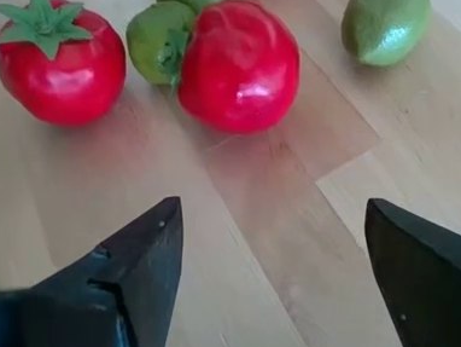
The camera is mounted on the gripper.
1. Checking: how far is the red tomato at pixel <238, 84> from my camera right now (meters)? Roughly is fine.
0.19 m.
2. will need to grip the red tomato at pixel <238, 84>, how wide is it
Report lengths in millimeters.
58 mm.
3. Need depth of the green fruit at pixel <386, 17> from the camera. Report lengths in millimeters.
219 mm.
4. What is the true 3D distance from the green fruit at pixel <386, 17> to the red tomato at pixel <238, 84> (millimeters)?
98 mm.
